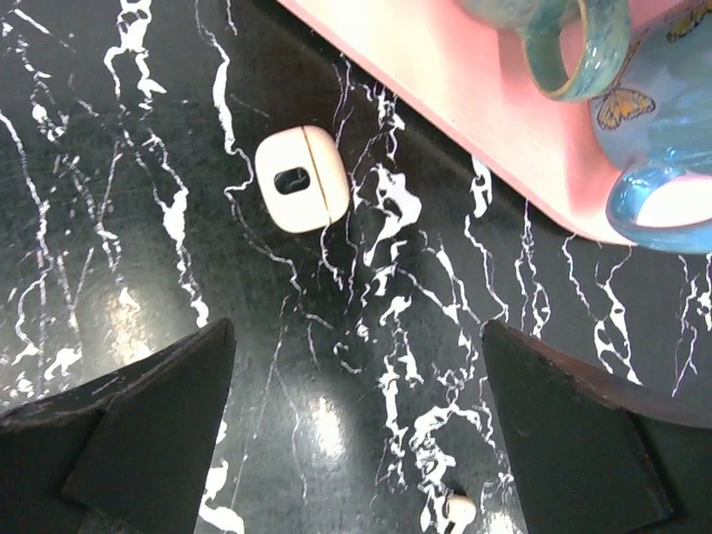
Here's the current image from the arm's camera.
Question: Need the closer of the blue butterfly mug at x=668, y=121 and pixel x=556, y=299 to the camera.
(1) the blue butterfly mug at x=668, y=121
(2) pixel x=556, y=299
Answer: 1

Question: Can you tell how far pixel x=366, y=83 is from the camera?
(1) 9.7 inches
(2) 30.6 inches
(3) 17.3 inches
Answer: 1

Question: i need the depth for pixel x=599, y=428
(1) 0.5 inches
(2) 0.9 inches
(3) 1.7 inches
(4) 3.0 inches
Answer: 4

Question: Going by depth from the camera, is pixel x=674, y=330 the nearer one relative to pixel x=559, y=49?
(1) Yes
(2) No
Answer: 2

Question: What's the spatial distance between the blue butterfly mug at x=668, y=121 and pixel x=358, y=31?
(1) 3.4 inches
(2) 5.8 inches
(3) 2.0 inches
Answer: 2

